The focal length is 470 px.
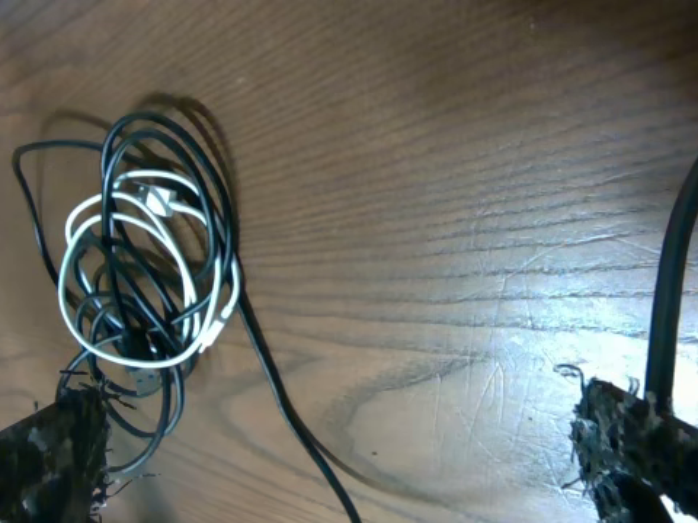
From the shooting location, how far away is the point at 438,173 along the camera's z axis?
161 mm

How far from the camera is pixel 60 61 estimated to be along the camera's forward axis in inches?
10.75

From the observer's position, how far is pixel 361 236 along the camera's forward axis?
7.34 inches

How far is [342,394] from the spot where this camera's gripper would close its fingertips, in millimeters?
127

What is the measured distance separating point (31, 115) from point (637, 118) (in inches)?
13.97

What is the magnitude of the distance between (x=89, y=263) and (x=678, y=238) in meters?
0.294

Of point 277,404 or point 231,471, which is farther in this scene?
point 231,471

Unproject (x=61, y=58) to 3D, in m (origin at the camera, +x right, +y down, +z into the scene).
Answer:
(-0.171, -0.121, 0.271)

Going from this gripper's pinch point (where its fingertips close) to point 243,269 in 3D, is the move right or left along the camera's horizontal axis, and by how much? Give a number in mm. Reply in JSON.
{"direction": "left", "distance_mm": 48}

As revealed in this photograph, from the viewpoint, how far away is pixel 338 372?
0.216m

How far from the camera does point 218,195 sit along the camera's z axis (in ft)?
0.726

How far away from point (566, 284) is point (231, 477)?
0.246 metres

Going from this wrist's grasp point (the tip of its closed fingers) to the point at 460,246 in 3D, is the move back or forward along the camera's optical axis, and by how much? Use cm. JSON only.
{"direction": "forward", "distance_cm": 6.9}

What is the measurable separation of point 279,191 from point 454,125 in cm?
8.2

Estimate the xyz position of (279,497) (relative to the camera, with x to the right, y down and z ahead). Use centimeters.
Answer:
(-4.1, 13.8, 27.4)

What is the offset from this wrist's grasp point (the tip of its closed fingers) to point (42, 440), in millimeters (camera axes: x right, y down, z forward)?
(-42, -7, -26)

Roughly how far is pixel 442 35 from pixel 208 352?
20.8cm

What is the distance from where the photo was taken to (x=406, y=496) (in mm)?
215

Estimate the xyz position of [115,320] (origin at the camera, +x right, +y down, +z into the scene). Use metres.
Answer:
(-0.128, 0.032, 0.254)

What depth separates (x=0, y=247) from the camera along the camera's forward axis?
42.0 centimetres

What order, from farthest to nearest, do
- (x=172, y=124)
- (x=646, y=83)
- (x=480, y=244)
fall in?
1. (x=172, y=124)
2. (x=480, y=244)
3. (x=646, y=83)

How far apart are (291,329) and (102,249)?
0.114 metres

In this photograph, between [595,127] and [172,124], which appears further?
[172,124]

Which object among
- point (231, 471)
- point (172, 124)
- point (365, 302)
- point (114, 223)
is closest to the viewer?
point (365, 302)

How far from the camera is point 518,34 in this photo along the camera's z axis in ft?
0.442

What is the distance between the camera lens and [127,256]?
0.262 m
